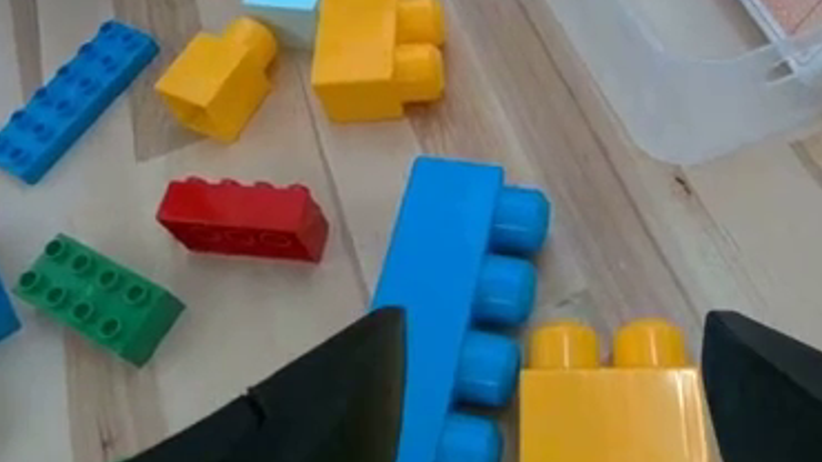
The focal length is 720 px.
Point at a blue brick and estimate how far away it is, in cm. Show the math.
Location: (47, 125)
Edge pixels: (4, 169), (141, 32)
Span in pixels = √((141 - 4)² + (169 - 32)²) = 194 px
Real span ≈ 9.5 cm
Depth = focal length · real span / span in pixels = 720 · 9.5 / 194 = 35.3 cm
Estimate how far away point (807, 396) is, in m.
0.08
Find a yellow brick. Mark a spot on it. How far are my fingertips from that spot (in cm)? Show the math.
Where the fingertips would meet: pixel (558, 337), depth ≈ 10.9 cm
Yellow brick: pixel (214, 85), depth ≈ 33.5 cm
Forward = object depth - fingertip depth = 33.5 - 10.9 = 22.6 cm
Right of the fingertips ≈ -13.8 cm
Down from the fingertips ≈ -7.9 cm
Total distance = √(forward² + right² + down²) = √(22.6² + (-13.8)² + (-7.9)²) = 27.6 cm
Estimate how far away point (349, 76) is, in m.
0.33
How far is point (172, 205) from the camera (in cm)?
30.5
